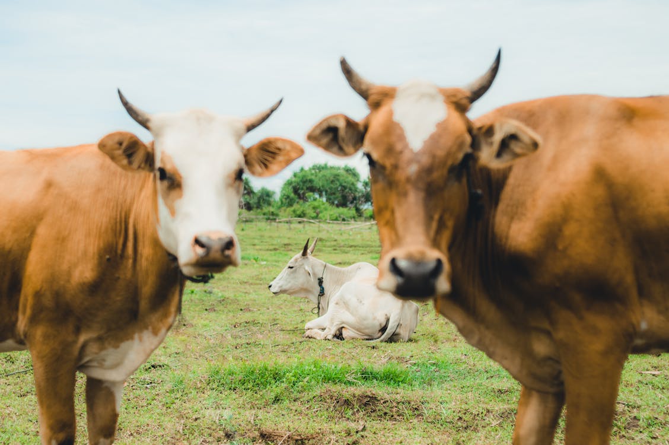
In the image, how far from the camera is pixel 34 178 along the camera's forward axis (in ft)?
12.2

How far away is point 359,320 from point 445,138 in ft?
18.8

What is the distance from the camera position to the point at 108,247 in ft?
11.7

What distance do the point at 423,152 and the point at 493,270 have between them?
876mm

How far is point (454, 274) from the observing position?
3277mm

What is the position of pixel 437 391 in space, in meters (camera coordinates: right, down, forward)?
(0.96, 1.57, 5.52)

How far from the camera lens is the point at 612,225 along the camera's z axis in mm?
2805

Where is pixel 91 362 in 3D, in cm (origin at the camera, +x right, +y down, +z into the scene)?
(-152, 88, 374)

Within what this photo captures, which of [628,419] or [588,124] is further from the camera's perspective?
[628,419]

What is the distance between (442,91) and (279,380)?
3.46 metres

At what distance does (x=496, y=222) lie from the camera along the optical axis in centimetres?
315

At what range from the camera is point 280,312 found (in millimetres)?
10062

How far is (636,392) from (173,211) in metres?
4.54

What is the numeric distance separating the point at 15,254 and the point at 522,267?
9.48 ft

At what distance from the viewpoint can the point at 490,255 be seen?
322 cm

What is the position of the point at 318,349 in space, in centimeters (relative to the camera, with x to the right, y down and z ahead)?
(-20, 159, 750)

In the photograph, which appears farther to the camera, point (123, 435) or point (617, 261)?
point (123, 435)

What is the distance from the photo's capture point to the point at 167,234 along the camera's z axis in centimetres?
331

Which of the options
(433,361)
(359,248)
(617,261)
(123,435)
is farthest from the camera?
(359,248)

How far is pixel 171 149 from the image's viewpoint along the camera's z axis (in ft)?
10.6

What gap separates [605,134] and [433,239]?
3.43 feet

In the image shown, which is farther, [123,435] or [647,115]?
[123,435]

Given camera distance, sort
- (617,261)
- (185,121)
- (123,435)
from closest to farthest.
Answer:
(617,261) → (185,121) → (123,435)
